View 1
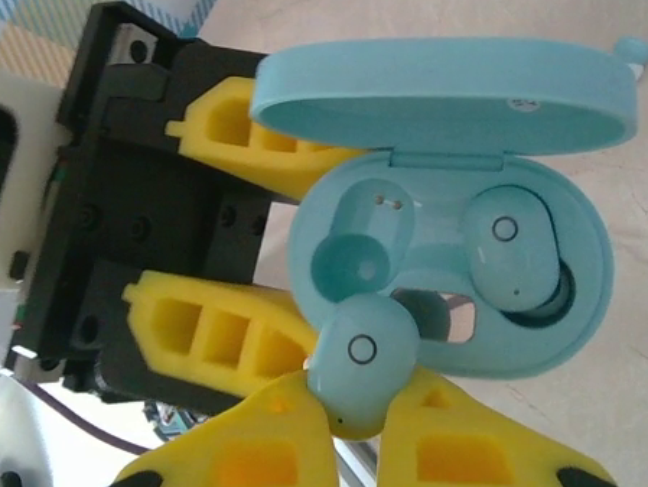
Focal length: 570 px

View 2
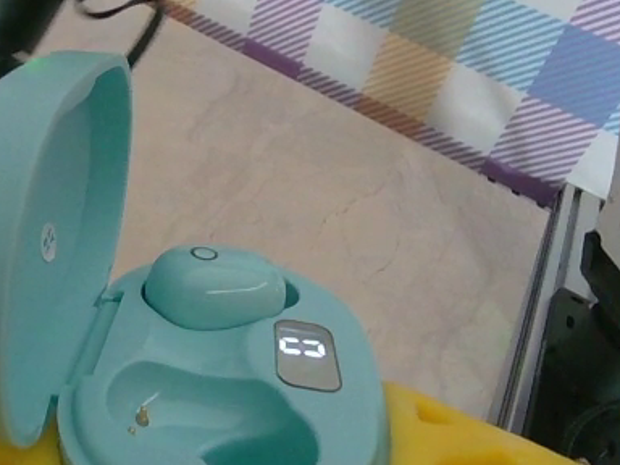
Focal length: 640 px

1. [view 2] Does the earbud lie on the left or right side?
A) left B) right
A
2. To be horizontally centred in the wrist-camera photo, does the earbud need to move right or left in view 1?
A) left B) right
A
